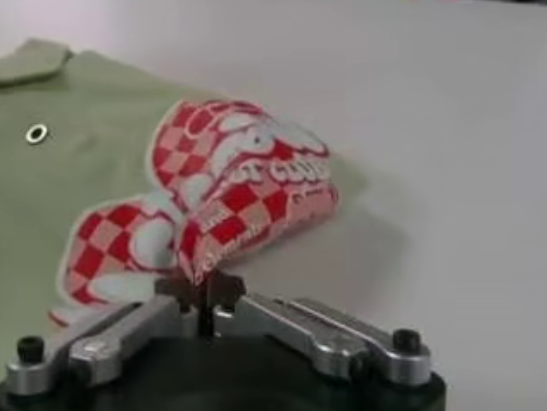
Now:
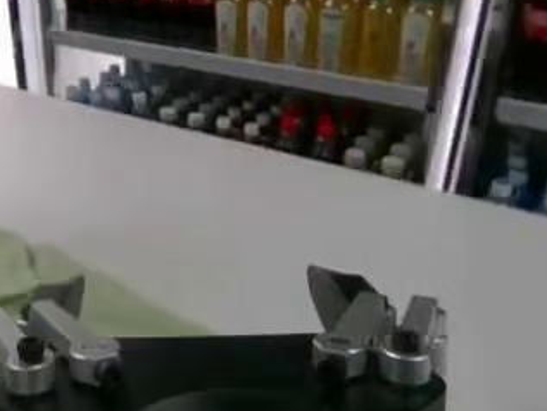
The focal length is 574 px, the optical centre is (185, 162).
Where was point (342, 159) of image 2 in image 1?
hidden
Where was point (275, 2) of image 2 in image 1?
out of view
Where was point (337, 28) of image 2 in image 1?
out of view
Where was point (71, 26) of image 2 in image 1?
out of view
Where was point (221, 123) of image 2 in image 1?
out of view
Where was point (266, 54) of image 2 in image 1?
out of view
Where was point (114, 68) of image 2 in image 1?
out of view
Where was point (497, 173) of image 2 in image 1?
out of view
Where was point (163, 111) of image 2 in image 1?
out of view
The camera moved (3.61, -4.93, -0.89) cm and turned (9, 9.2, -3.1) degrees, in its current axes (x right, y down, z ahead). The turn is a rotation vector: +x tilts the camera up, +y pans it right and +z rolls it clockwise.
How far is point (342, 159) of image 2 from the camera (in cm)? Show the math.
Match in image 1: hidden, so can't triangulate
Estimated depth ≈ 112.4 cm
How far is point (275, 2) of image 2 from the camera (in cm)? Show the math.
Match in image 1: out of view, so can't triangulate
Estimated depth ≈ 108.4 cm
